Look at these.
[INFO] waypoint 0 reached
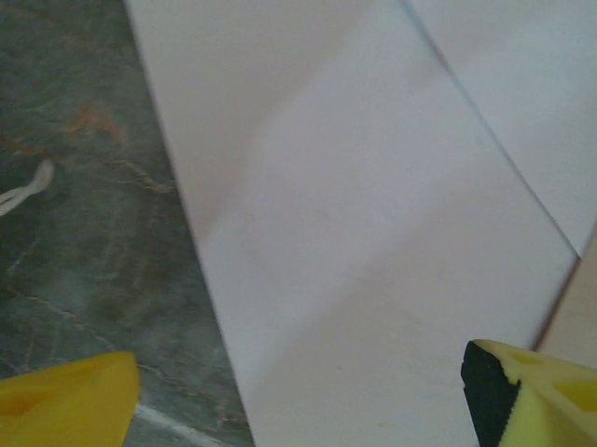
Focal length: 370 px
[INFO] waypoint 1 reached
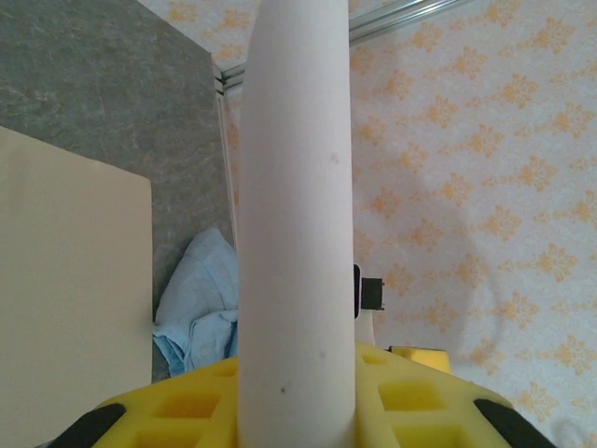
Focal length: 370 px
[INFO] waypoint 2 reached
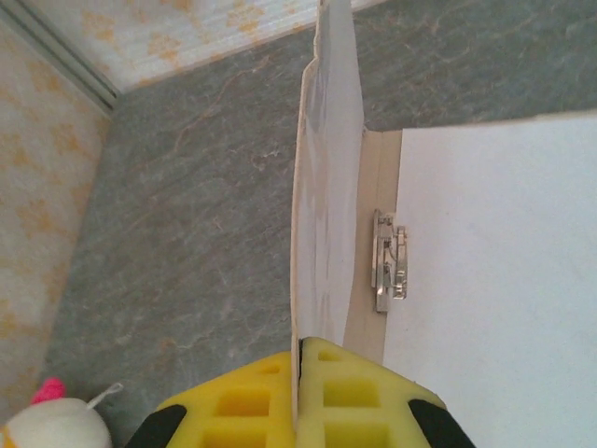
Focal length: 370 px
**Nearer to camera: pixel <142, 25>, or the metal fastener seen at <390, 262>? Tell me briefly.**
Closer: the metal fastener seen at <390, 262>

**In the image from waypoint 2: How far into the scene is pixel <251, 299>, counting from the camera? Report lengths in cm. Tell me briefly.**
About 36.9 cm.

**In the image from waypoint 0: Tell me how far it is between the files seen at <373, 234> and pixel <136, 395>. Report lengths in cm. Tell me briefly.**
Estimated: 11.1 cm.

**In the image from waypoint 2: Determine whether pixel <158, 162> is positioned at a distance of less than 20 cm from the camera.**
no

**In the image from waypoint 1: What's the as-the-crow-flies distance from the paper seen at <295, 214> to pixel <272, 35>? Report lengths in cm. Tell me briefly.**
I'd say 3.3 cm.

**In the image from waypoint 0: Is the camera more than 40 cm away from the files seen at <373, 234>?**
no

